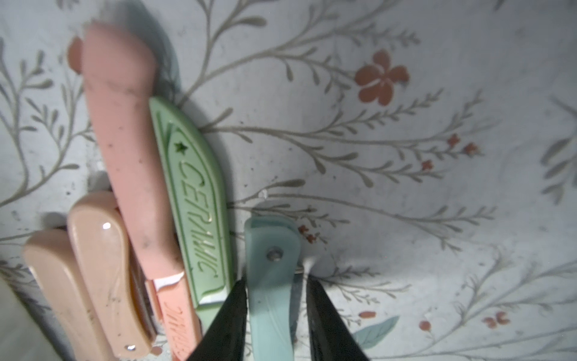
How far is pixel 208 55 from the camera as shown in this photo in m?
0.06

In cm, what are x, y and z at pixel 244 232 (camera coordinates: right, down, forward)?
(-1.5, 2.2, 8.6)

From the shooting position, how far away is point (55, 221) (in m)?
0.09

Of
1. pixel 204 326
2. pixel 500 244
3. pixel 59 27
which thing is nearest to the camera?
pixel 59 27

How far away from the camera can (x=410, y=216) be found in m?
0.08

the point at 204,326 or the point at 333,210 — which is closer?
the point at 333,210

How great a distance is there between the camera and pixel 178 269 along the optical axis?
88 mm

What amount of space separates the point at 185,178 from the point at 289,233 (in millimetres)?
43

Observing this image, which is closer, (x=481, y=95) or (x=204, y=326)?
(x=481, y=95)

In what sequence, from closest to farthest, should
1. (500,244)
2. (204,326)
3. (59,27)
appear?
(59,27), (500,244), (204,326)

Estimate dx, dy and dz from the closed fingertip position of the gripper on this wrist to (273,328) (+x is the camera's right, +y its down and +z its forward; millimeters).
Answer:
(-4, 17, 1)

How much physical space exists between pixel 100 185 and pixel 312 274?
3.79 inches

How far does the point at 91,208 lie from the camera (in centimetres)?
7.3

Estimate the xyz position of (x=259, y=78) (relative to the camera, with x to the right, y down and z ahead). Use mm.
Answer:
(-6, -29, 63)

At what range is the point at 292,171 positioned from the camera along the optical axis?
0.07 m

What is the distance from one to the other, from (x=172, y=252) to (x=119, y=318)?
0.05 metres

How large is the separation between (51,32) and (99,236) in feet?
0.21

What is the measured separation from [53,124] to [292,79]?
8.6 cm

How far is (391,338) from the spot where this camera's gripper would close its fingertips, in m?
0.07

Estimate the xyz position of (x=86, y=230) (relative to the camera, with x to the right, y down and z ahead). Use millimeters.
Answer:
(-73, 19, 76)

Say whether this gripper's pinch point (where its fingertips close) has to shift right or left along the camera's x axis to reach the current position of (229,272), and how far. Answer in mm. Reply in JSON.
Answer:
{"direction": "left", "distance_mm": 23}

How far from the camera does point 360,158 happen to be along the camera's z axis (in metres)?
0.07

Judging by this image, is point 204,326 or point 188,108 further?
point 204,326

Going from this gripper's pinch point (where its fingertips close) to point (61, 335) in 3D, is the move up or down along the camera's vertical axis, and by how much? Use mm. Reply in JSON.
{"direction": "down", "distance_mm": 41}

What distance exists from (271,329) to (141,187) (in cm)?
8.2

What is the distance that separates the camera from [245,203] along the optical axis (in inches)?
3.18

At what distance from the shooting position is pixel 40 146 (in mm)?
75
